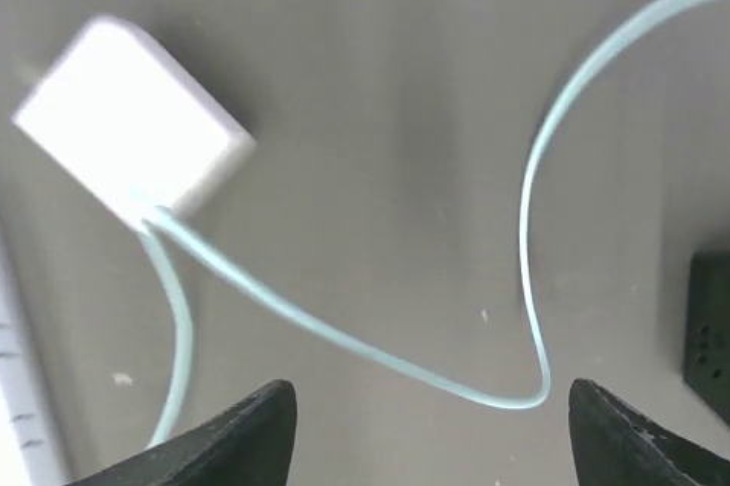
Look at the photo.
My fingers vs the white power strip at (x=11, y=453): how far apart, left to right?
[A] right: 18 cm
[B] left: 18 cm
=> [B] left: 18 cm
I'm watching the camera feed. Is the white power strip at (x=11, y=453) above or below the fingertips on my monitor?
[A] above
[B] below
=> [B] below
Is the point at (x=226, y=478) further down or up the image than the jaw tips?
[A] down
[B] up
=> [A] down
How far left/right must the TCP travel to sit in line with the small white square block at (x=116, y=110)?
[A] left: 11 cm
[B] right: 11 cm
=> [A] left: 11 cm
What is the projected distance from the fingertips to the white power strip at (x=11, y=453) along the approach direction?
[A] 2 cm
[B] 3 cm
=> [B] 3 cm
